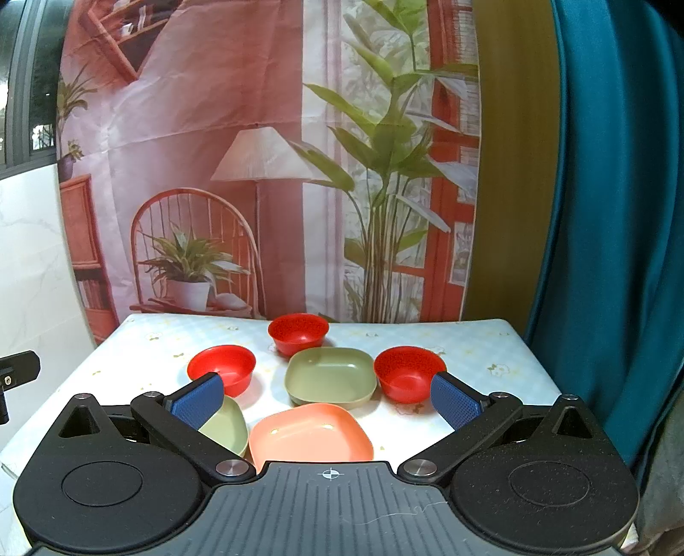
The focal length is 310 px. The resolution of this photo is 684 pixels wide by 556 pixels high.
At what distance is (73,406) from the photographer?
0.07 m

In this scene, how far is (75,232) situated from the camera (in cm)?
82.4

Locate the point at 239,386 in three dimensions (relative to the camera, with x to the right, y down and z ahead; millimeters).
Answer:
(-136, 138, 482)

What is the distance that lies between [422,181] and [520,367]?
1.441 ft

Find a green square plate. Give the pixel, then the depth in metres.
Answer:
(331, 374), 0.549 metres

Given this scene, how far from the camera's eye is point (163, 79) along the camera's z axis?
0.61m

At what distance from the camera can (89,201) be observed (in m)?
0.77

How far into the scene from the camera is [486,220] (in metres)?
0.66

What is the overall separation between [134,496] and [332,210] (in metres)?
0.71

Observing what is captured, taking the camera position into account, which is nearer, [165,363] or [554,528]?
[554,528]

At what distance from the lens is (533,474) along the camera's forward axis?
4.7 centimetres

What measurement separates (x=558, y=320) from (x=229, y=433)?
0.70m

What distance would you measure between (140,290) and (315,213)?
594mm

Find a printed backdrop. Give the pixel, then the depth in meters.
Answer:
(257, 150), 0.669 meters

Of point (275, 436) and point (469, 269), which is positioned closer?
point (275, 436)

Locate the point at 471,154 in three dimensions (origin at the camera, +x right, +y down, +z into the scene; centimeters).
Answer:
(32.3, -32.0, 60.5)

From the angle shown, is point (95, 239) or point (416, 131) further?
point (95, 239)

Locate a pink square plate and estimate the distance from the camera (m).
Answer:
(310, 434), 0.420 m

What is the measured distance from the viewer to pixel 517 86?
52.6 centimetres

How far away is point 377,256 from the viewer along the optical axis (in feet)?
2.41

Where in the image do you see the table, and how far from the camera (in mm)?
(492, 342), 628 mm

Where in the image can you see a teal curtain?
(607, 214)
